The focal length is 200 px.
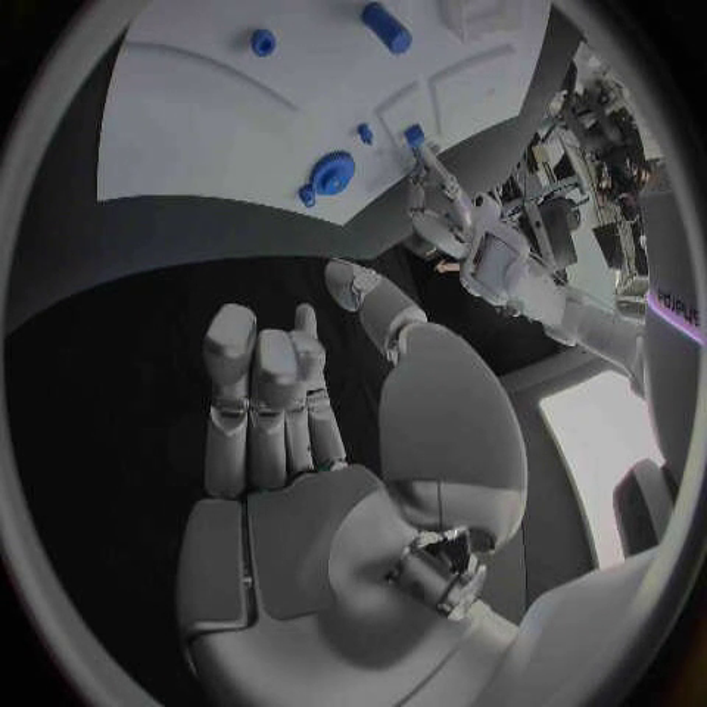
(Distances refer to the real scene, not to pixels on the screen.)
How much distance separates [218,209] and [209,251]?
0.075m

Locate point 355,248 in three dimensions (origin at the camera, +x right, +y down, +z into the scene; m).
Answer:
(0.026, -0.272, 0.616)

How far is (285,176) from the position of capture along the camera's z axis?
0.194 m

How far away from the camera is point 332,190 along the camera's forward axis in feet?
0.760

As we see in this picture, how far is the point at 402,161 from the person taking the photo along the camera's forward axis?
0.851ft

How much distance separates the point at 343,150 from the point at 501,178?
1.989ft

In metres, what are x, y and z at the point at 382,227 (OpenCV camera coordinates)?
(0.102, -0.297, 0.541)

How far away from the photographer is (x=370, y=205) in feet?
1.243

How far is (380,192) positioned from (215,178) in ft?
0.965

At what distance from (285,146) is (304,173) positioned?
51 mm

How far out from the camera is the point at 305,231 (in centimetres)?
35.5

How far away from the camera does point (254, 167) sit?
0.160 metres

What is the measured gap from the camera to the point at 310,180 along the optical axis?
8.59 inches

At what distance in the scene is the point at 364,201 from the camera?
343 millimetres

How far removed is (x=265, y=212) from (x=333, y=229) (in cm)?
19.5

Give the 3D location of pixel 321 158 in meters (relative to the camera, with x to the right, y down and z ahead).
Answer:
(-0.031, -0.186, 0.194)

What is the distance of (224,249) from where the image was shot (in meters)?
0.259
